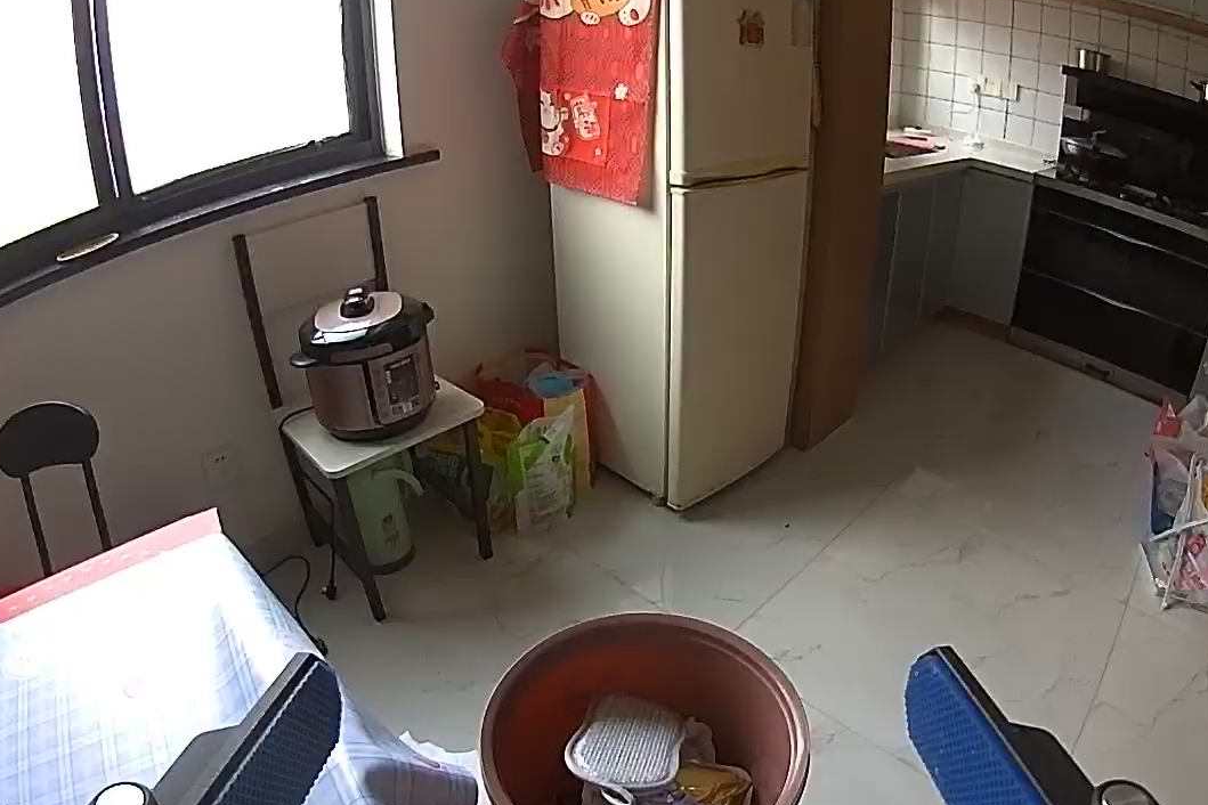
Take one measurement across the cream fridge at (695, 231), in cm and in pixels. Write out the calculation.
True size: about 64.8 cm
Edge pixels: (553, 225), (804, 237)
Size in pixels = sqrt((804 - 553)^2 + (237 - 225)^2) = 251 px
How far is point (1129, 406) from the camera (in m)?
2.334
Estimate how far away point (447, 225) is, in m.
1.717
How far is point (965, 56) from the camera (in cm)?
281.7
